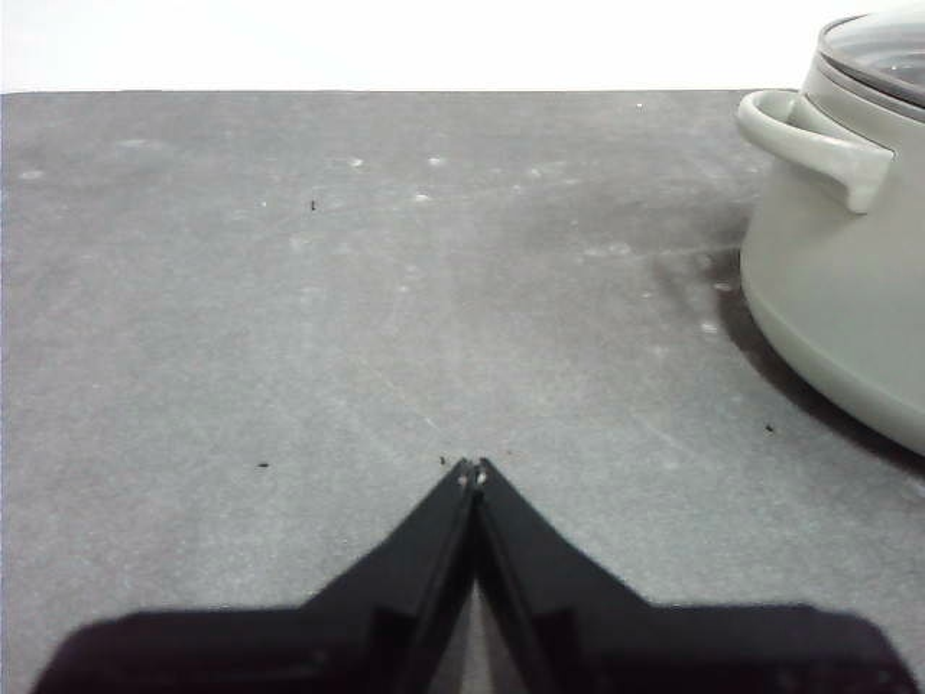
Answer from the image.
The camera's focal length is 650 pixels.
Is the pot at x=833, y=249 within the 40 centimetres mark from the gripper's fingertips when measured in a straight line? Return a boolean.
true

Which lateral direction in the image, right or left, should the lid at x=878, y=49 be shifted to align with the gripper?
left

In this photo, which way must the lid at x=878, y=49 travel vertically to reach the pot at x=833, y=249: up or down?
down

